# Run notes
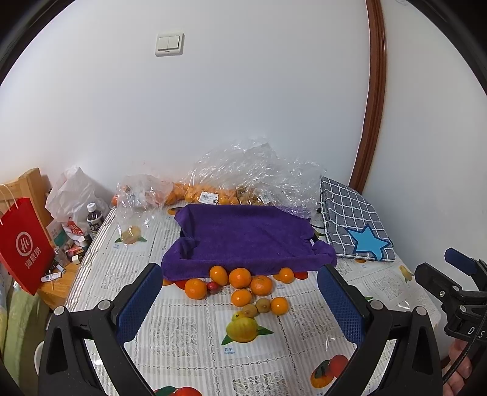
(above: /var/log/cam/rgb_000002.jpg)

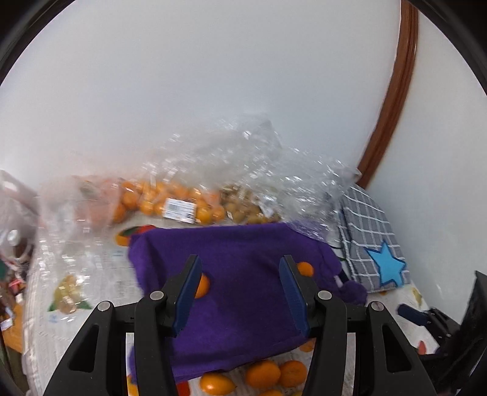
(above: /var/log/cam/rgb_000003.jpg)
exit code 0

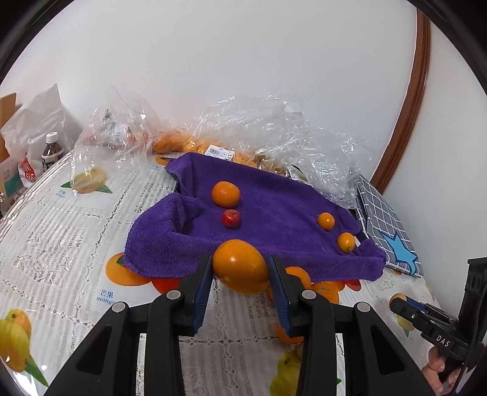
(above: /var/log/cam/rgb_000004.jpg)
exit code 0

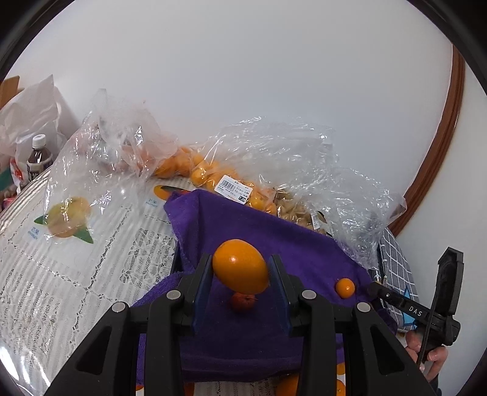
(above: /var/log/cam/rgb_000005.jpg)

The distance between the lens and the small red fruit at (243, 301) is 16 centimeters.
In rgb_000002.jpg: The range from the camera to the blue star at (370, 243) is 45 centimeters.
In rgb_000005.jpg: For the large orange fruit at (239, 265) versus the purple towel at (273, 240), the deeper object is the purple towel.
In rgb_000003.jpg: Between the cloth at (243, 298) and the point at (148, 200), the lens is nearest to the cloth at (243, 298).
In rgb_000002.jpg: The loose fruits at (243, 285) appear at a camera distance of 33 centimeters.
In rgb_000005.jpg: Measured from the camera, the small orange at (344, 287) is 24 centimeters away.
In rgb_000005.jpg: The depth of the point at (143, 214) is 22 centimeters.
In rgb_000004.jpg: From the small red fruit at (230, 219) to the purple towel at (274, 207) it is 12 centimeters.
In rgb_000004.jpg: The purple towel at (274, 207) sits 32 centimeters from the camera.
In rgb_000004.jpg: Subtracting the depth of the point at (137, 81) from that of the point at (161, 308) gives -27 centimeters.
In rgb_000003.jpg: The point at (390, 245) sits 40 centimeters from the camera.
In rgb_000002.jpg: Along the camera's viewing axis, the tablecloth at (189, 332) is 25 centimeters out.
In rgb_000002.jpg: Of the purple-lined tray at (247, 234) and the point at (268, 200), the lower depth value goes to the purple-lined tray at (247, 234).
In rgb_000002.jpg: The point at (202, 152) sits 61 centimeters from the camera.
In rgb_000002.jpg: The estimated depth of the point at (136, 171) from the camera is 60 centimeters.
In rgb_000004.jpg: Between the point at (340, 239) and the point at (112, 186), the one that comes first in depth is the point at (112, 186).
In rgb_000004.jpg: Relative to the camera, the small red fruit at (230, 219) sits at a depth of 23 centimeters.
